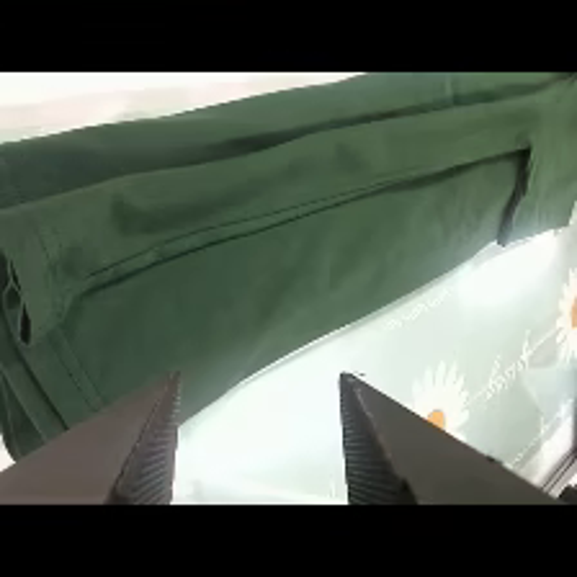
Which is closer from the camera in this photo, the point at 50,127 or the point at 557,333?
the point at 50,127

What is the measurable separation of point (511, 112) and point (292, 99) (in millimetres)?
202

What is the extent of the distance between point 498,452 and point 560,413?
0.144 m

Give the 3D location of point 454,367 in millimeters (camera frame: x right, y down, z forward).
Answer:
(156, 58, 519)

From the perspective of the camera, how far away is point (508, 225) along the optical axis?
18.84 inches

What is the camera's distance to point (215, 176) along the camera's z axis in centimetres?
27.5

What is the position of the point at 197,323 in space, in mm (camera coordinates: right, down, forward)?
(-33, 11, 281)

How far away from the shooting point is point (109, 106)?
27.4 cm

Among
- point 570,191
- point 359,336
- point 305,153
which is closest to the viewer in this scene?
point 305,153

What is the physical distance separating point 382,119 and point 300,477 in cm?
22.8

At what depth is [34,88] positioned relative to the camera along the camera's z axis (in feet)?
0.824

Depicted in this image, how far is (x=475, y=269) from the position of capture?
519 millimetres

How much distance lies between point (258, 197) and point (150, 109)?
0.065 m

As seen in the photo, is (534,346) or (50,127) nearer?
(50,127)

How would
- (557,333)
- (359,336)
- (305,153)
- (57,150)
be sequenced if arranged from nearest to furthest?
(57,150)
(305,153)
(359,336)
(557,333)

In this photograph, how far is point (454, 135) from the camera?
400 mm

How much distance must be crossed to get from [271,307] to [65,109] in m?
0.131

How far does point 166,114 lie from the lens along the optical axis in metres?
0.295

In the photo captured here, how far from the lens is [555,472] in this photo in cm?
71.3

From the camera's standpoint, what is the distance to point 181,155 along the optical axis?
10.85 inches

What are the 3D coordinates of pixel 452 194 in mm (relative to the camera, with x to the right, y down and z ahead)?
(121, -69, 410)

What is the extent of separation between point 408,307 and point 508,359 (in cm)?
18.5

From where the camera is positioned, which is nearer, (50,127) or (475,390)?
(50,127)
